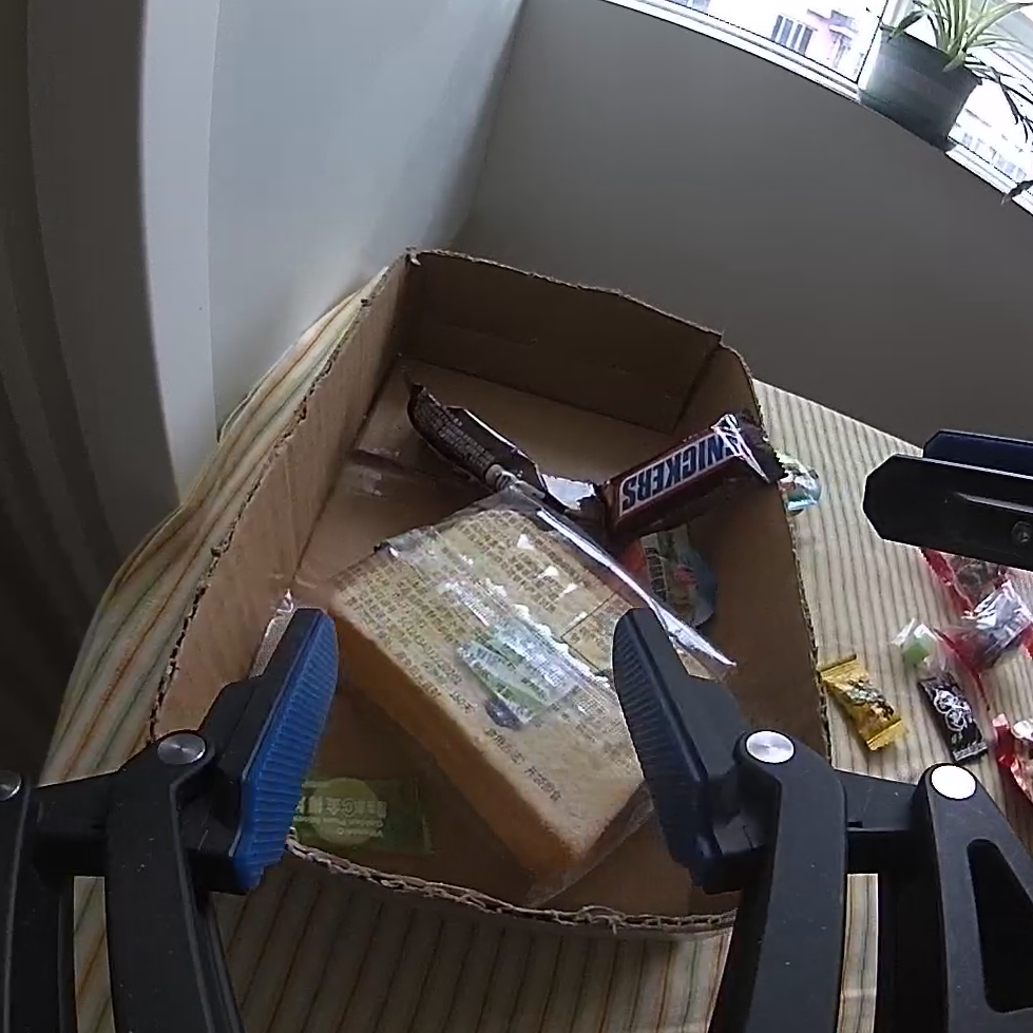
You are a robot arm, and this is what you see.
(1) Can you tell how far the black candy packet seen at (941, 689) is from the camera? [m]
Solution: It's roughly 0.242 m from the lens.
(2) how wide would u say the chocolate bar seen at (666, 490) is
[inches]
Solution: It's about 1.1 in across.
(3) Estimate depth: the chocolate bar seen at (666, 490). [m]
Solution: Roughly 0.246 m.
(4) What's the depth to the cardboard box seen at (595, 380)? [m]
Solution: Roughly 0.322 m.
